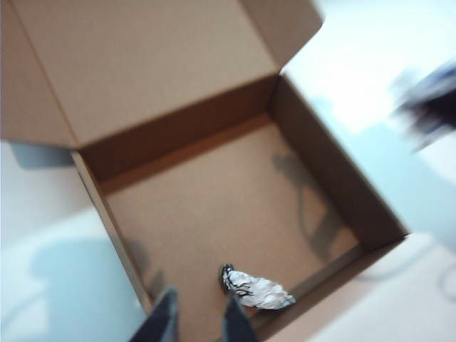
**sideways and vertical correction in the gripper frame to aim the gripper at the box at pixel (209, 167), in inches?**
0.7 to the left; 3.0 down

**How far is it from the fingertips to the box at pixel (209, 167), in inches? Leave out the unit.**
9.4

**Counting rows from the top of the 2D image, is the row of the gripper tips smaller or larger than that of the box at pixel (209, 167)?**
larger

